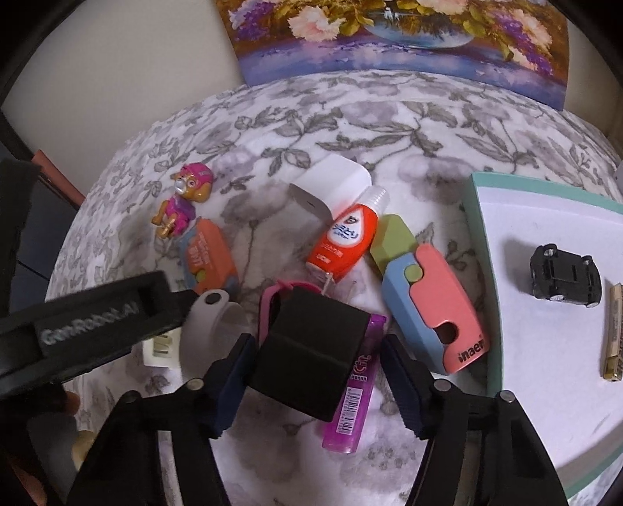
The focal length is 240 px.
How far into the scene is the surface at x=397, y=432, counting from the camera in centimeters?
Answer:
approx. 10.5 cm
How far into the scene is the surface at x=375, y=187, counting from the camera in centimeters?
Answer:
approx. 15.3 cm
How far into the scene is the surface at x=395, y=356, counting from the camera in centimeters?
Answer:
approx. 9.4 cm
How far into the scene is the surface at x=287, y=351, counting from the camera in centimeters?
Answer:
approx. 9.3 cm
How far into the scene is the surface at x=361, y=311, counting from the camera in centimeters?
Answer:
approx. 10.0 cm
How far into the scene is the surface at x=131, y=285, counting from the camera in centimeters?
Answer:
approx. 6.6 cm
